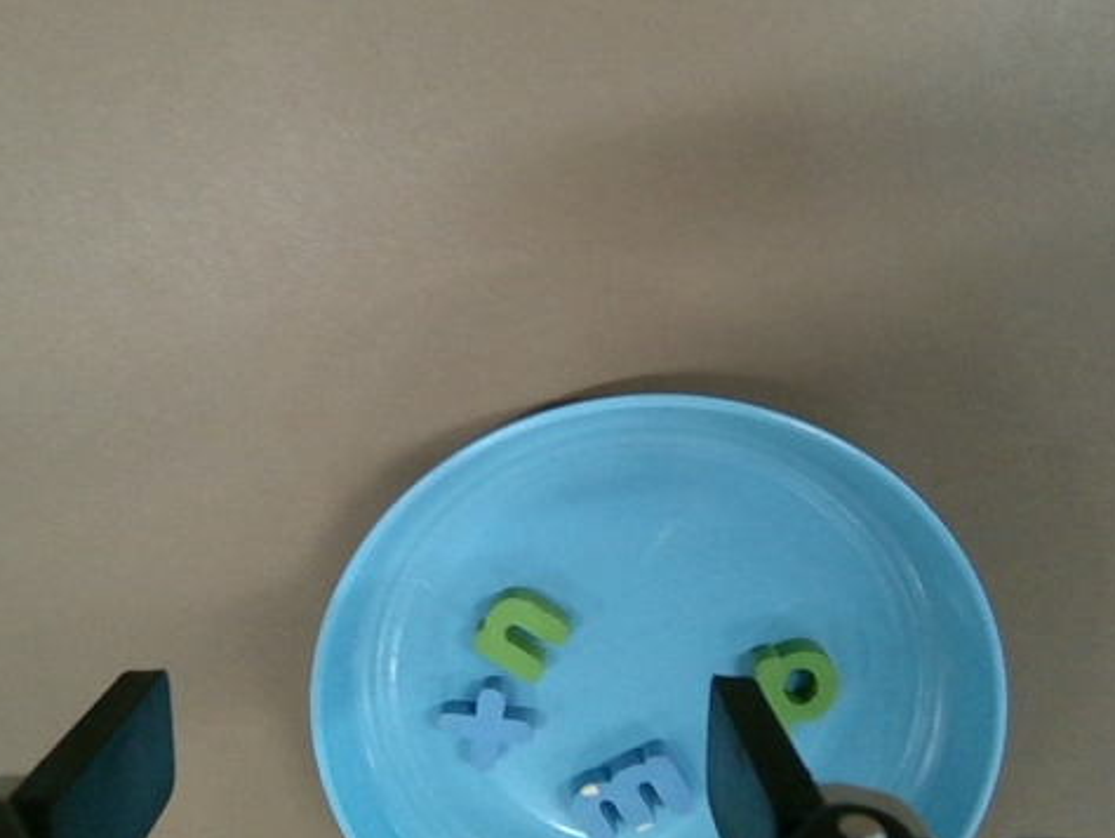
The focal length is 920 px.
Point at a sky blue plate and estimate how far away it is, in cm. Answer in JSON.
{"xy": [702, 530], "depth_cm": 27.3}
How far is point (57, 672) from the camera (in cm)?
30.1
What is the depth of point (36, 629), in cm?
29.9
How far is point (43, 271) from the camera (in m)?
0.274
